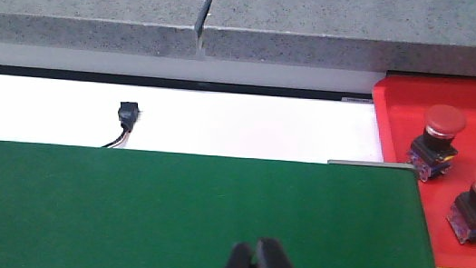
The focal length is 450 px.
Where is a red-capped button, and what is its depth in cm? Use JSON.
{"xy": [446, 119], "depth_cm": 42.0}
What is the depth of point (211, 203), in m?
0.360
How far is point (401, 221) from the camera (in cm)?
35.1
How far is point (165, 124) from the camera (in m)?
0.527
